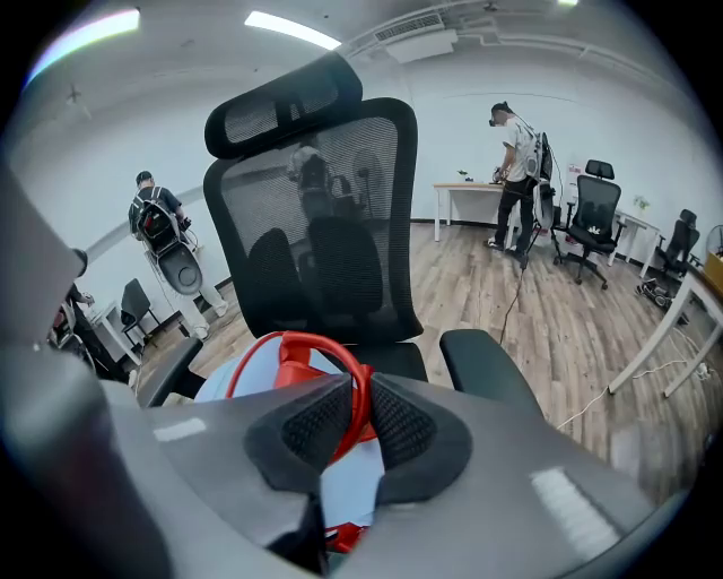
- Is the desk seen at (461, 187) nearer to the camera than the surface at (427, 204), or the other way round?
- The desk seen at (461, 187)
- Is the surface at (514, 346) nearer to the camera than the surface at (501, 231), or the other way round?
- The surface at (514, 346)
- Is the surface at (445, 383) nearer to the camera than the surface at (236, 310), or the other way round?
- The surface at (445, 383)
- Is the surface at (514, 352) nearer to the camera than the surface at (349, 264), or the other way round?
- The surface at (349, 264)
